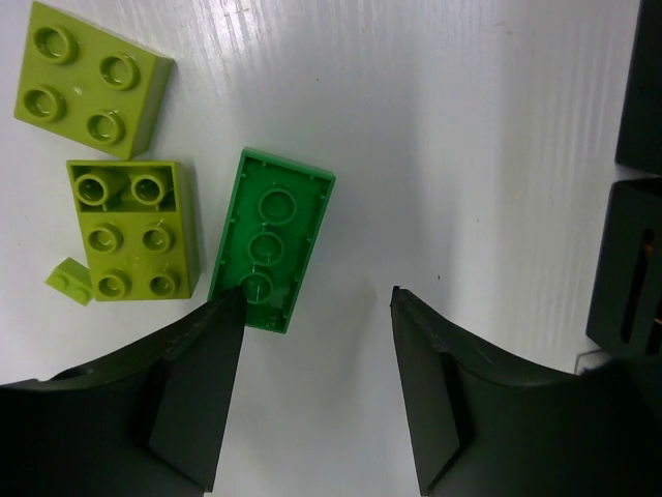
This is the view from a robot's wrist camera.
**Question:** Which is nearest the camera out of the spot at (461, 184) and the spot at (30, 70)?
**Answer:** the spot at (30, 70)

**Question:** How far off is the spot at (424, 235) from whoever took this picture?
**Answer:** about 6.3 inches

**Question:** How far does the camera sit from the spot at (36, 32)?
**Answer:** about 4.1 inches

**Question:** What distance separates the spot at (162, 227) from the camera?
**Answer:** about 4.9 inches

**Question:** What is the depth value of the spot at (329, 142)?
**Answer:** about 5.6 inches

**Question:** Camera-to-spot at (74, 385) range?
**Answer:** about 2.5 inches

